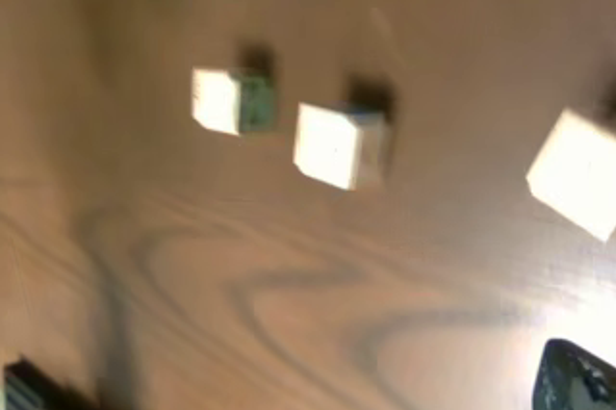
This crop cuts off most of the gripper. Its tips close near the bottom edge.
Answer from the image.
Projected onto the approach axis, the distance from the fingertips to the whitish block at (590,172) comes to 11.6cm.
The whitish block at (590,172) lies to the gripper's right.
